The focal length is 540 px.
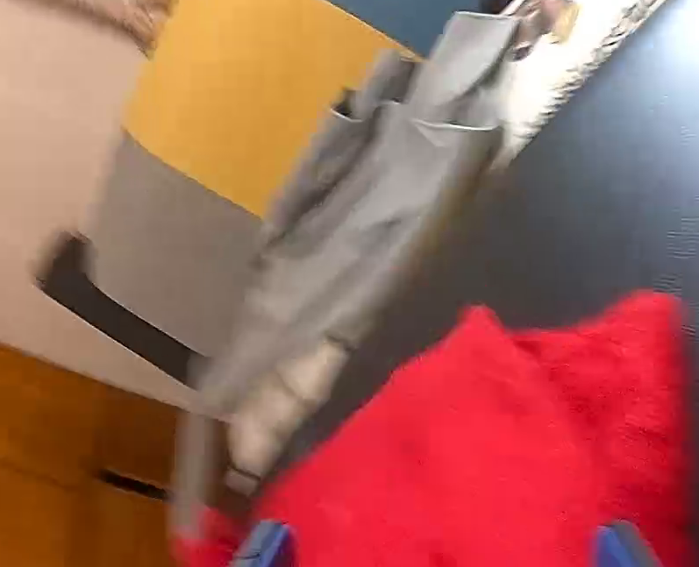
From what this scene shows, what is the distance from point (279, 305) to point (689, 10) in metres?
0.70

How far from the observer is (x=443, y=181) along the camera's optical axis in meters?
0.58

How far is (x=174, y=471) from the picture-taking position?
1.43 meters

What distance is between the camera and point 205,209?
0.97 meters

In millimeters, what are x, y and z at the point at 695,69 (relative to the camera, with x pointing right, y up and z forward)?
(147, 105, 194)

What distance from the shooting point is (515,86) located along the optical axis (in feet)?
1.78

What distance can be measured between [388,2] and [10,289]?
1.29 metres

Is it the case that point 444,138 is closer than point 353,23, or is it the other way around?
point 444,138

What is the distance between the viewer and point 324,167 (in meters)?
0.78

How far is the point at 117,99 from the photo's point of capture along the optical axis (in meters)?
1.10

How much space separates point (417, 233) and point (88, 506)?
1.19 metres

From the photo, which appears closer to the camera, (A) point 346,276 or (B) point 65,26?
(A) point 346,276

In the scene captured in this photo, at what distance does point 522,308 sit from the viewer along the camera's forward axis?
24.4 centimetres

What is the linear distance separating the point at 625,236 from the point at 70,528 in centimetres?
144.4

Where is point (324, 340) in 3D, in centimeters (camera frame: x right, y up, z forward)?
(-3.6, -7.9, 75.6)

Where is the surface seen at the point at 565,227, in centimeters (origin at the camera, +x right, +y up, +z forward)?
(9.9, 2.9, 23.7)

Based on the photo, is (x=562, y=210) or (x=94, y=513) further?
(x=94, y=513)

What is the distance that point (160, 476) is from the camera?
1.40m

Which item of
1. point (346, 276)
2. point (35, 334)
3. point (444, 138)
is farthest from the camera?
point (35, 334)

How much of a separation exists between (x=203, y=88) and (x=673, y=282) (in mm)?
852

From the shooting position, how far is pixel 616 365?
162 millimetres

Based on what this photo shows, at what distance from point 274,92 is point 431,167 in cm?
37.3

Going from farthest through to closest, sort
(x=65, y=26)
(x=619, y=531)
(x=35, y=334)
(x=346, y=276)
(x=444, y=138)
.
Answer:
(x=35, y=334)
(x=65, y=26)
(x=346, y=276)
(x=444, y=138)
(x=619, y=531)
